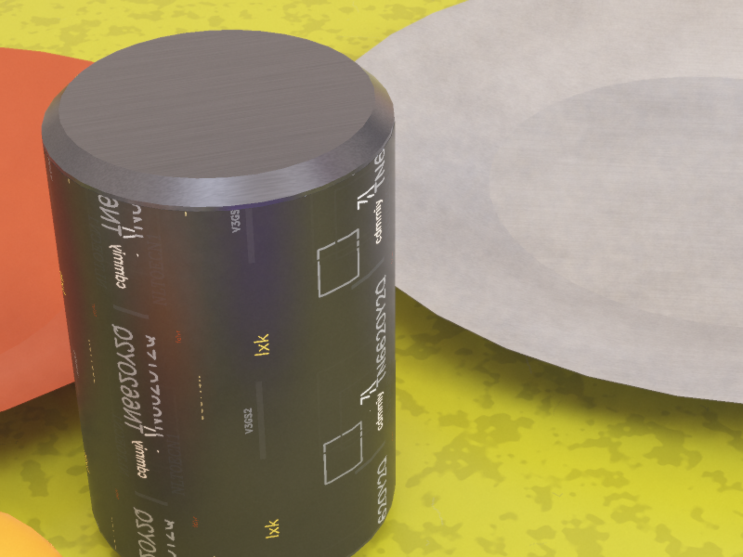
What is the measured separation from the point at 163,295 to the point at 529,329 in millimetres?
135

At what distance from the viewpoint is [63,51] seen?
61.8 centimetres

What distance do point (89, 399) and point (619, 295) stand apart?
172 millimetres

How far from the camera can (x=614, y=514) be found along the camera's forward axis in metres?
0.407

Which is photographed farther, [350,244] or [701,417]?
[701,417]

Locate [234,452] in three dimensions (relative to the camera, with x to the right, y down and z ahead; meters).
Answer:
(-0.029, 0.037, 0.358)

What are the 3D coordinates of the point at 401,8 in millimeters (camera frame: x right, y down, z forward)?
(12, -104, 646)

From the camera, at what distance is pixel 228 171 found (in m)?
0.327

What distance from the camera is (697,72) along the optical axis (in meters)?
0.589

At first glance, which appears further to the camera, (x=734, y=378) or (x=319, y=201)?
(x=734, y=378)

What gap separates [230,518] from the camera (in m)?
0.368

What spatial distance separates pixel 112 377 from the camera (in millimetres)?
357

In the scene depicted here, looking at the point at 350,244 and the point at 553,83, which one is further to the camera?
the point at 553,83

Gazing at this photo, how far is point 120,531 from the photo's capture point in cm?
38.5

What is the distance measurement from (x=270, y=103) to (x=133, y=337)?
56 millimetres

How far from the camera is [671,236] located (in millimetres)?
503

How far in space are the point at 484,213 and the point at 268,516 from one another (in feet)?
0.557
